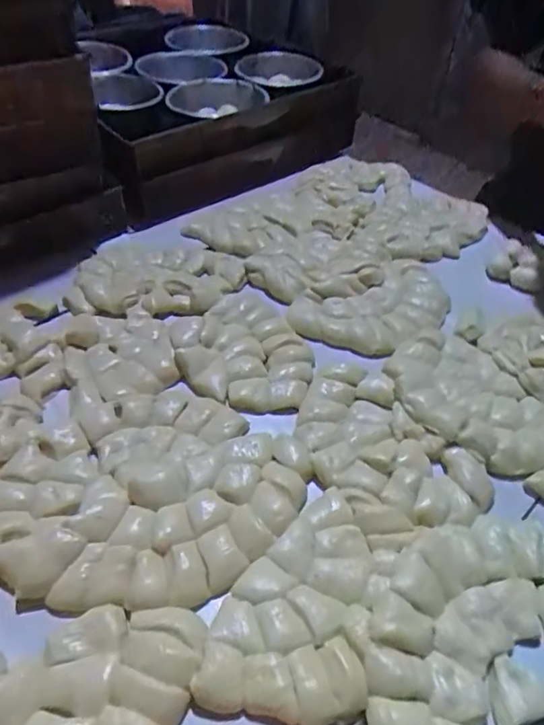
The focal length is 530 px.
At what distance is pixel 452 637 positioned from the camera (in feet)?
1.23

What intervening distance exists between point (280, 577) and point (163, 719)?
0.12 metres

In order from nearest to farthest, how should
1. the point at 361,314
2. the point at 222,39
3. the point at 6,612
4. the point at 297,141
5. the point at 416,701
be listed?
1. the point at 416,701
2. the point at 6,612
3. the point at 361,314
4. the point at 297,141
5. the point at 222,39

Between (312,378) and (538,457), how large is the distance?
0.740 ft

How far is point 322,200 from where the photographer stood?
0.78 m

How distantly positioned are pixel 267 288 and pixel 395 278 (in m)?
0.16

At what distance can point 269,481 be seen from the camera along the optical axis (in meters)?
0.46

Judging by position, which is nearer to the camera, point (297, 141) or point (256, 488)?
point (256, 488)

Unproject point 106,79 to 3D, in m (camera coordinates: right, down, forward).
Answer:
(-0.289, -0.493, 0.920)

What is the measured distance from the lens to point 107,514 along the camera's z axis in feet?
1.40

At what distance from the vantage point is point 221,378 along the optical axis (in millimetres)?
550

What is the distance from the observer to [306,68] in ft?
2.80

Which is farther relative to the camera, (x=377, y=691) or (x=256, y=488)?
(x=256, y=488)

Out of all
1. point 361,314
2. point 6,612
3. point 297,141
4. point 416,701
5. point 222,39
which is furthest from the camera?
point 222,39

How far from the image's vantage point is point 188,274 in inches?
26.93

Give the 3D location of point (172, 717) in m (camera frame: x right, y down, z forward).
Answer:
(-0.064, 0.230, 0.342)

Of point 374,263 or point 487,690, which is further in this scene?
point 374,263

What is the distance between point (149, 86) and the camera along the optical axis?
0.81 m

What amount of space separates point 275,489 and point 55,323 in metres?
0.32

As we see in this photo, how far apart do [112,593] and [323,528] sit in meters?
0.17

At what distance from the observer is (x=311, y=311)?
617mm

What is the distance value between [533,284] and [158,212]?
52.1 cm

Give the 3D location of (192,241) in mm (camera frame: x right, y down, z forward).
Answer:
(-113, -171, 746)
